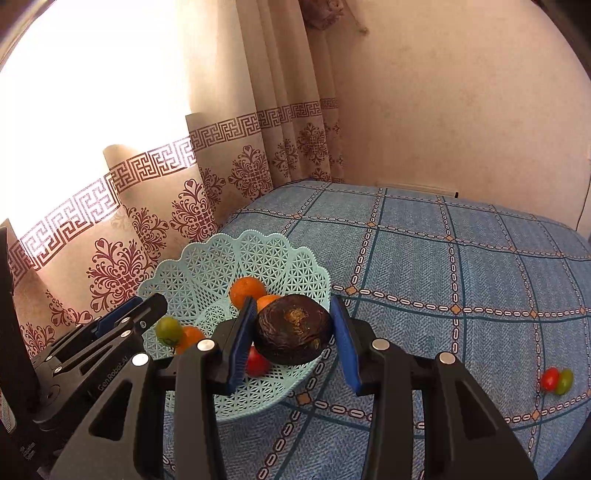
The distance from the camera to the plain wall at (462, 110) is 62.9cm.
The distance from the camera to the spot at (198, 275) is 26.5cm.
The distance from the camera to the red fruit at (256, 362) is 17.3cm.
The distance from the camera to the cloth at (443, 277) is 23.2cm.
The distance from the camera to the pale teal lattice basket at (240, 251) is 27.5cm.
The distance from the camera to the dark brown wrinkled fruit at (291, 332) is 9.7cm.
